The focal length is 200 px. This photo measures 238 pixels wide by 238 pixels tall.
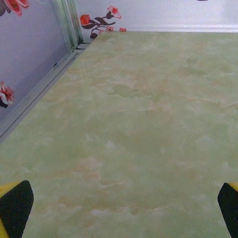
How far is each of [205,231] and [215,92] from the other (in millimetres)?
174

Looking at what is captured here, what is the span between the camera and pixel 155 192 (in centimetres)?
17.1

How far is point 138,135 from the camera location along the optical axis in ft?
0.719

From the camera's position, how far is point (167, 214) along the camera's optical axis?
0.157 meters

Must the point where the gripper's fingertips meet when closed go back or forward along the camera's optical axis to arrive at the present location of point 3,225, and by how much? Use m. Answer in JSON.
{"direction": "back", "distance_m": 0.021}

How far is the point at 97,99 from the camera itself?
27.5cm

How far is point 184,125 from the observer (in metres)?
0.221

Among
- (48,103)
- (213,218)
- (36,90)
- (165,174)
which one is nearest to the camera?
(213,218)

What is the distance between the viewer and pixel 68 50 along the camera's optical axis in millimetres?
468

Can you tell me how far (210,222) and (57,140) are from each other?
0.173 m

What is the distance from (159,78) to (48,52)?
0.262 metres

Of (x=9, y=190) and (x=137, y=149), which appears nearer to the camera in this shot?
(x=9, y=190)

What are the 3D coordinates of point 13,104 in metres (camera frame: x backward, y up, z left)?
(-0.352, 0.025, 0.190)

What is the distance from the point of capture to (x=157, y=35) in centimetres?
40.6

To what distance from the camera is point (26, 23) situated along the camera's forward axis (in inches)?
14.03

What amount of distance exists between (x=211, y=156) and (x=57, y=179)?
6.02 inches

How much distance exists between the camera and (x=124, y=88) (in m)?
0.285

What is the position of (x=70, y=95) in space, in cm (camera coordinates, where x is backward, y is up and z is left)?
(-28.9, 3.4, 7.2)

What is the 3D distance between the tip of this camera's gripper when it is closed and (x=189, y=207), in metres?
0.094

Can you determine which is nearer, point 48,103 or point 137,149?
point 137,149

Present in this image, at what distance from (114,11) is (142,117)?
0.296m

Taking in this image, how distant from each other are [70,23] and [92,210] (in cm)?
42.2

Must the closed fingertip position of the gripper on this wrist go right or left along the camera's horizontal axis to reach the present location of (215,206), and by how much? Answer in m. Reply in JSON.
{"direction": "right", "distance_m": 0.076}

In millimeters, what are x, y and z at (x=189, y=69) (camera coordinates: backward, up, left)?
(-300, 77, -110)

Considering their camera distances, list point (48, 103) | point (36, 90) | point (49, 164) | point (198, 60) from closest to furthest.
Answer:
1. point (49, 164)
2. point (48, 103)
3. point (198, 60)
4. point (36, 90)

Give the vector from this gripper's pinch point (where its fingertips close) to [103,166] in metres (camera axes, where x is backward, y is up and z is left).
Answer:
(-0.101, -0.018, 0.019)

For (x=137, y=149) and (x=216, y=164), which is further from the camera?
(x=137, y=149)
